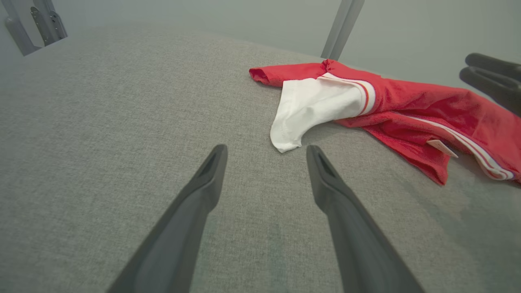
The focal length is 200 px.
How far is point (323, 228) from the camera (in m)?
0.151
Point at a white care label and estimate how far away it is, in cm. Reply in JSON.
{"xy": [434, 143], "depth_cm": 21.2}
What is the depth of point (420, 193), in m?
0.186
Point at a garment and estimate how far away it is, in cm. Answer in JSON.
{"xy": [411, 113], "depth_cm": 23.2}
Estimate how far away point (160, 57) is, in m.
0.277
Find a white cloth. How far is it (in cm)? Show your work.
Location: (330, 98)
Edge pixels: (272, 123), (358, 80)
Span in pixels = sqrt((358 - 272)^2 + (123 - 80)^2) = 96 px
Actual span: about 10.2 cm
Depth = focal length * actual span / span in pixels = 200 * 10.2 / 96 = 21.2 cm
